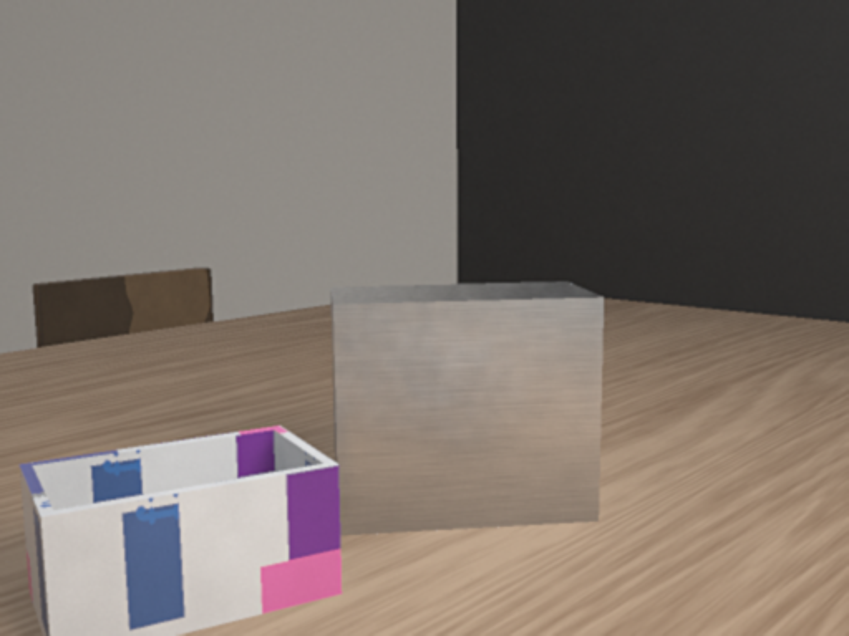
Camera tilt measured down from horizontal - 9 degrees
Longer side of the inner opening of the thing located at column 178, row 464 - 10.3 cm
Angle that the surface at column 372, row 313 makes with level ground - 90 degrees
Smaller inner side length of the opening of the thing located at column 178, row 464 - 5.8 cm
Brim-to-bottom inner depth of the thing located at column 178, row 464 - 5.1 cm
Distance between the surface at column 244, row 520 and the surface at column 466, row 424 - 12.7 cm
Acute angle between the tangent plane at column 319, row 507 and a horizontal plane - 90 degrees
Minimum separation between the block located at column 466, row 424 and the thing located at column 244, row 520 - 2.4 cm
